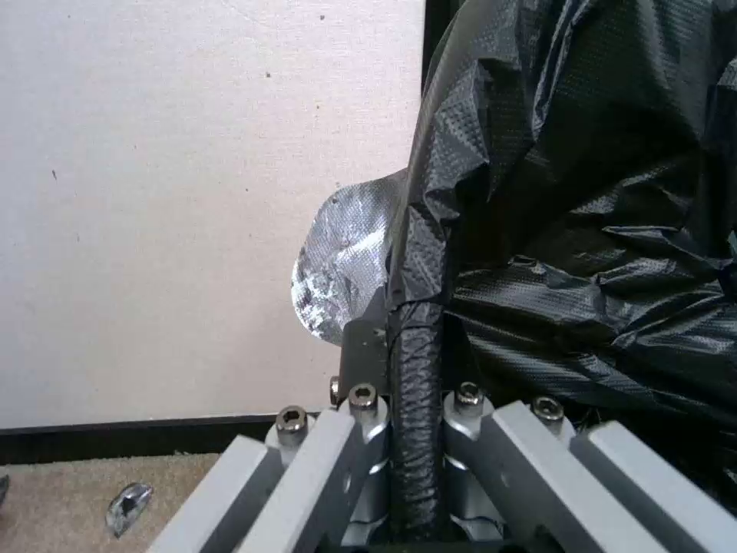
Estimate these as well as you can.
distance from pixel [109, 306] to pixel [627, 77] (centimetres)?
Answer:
~60.4cm
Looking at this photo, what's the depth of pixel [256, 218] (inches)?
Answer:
~18.7in
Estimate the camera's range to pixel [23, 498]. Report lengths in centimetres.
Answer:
~53.0cm
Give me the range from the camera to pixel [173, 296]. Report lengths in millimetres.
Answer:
~514mm
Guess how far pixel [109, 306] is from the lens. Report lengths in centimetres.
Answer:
~51.7cm
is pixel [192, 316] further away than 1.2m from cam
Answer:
no
